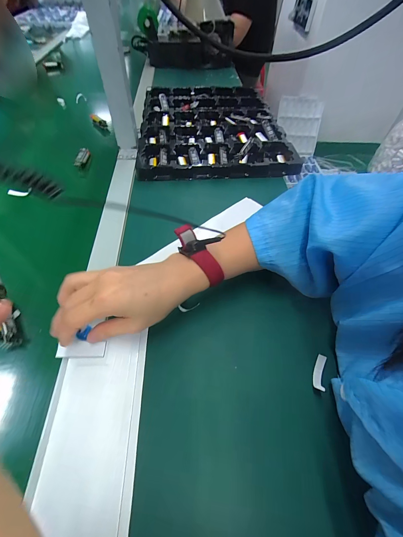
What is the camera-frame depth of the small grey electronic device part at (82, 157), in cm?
51.2
